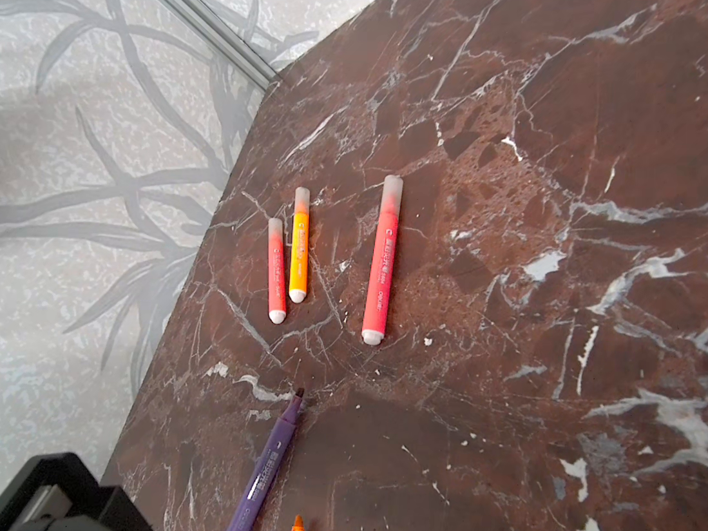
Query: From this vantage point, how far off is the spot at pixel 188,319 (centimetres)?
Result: Close to 57.5 centimetres.
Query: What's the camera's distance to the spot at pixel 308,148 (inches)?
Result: I'd estimate 21.0 inches.
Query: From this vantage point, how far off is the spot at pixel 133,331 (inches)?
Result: Its depth is about 25.8 inches.
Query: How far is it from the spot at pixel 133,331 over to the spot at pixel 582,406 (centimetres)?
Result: Roughly 64.4 centimetres.
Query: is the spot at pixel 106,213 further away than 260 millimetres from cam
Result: yes
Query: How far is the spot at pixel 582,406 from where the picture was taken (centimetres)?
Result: That's 19.7 centimetres.
